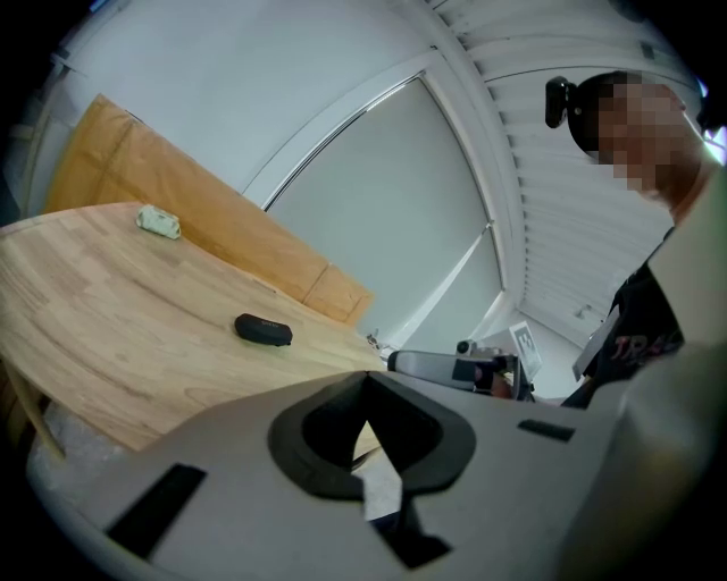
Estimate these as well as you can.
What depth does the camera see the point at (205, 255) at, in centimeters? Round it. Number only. 51
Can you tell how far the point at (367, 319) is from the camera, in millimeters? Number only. 1481
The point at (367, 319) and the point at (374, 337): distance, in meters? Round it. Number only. 0.26
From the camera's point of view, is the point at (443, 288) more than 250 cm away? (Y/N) N
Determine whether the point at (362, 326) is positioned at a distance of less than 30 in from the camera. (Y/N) N
